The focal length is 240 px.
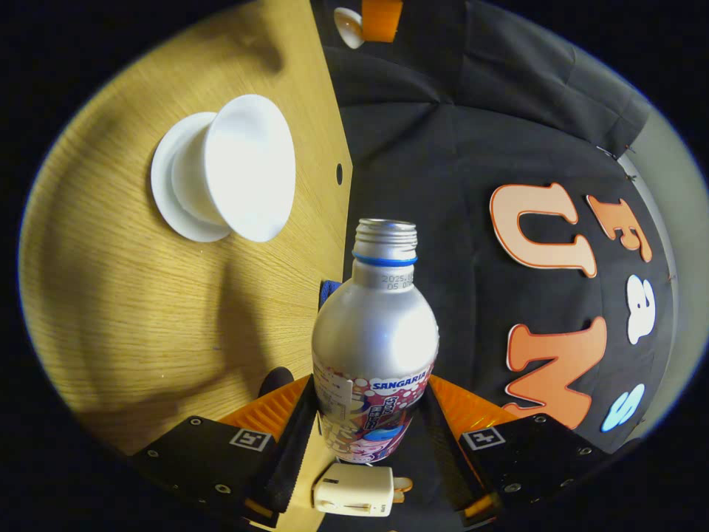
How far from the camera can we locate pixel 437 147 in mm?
505

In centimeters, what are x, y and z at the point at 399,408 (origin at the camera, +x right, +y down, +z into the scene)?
(2.0, 7.2, 8.6)

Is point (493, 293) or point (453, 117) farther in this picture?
point (453, 117)

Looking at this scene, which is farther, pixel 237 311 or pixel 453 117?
pixel 453 117

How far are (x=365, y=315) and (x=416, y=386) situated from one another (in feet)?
0.148

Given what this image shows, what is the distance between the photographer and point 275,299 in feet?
0.835

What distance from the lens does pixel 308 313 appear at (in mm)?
342

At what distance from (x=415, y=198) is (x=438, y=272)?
0.203m

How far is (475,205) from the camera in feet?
1.483

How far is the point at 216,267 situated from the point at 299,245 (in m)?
0.158

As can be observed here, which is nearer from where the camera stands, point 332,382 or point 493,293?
point 332,382

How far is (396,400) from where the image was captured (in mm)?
83

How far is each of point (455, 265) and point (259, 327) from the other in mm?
364

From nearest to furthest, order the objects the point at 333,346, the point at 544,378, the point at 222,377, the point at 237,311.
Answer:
the point at 333,346, the point at 222,377, the point at 237,311, the point at 544,378

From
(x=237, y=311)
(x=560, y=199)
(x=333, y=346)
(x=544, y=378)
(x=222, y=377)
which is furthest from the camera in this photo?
(x=560, y=199)

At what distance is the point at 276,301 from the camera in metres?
0.256

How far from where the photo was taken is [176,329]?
0.122 m

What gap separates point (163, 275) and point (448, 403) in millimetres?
186

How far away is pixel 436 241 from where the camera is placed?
1.504ft

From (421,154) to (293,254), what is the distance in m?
0.444

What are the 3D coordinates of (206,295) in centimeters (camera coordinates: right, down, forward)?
(-11.4, 2.4, 15.5)

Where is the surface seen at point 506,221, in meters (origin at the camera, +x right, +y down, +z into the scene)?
(0.320, -0.110, 0.420)

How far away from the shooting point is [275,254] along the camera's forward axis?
25.6 cm
